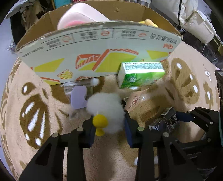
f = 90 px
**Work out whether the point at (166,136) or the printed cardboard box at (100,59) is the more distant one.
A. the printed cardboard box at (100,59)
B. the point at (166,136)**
A.

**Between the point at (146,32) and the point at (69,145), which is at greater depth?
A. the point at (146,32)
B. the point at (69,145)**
A.

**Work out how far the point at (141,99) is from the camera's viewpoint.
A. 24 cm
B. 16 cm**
B.

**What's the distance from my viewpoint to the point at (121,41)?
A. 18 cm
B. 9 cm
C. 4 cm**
B.

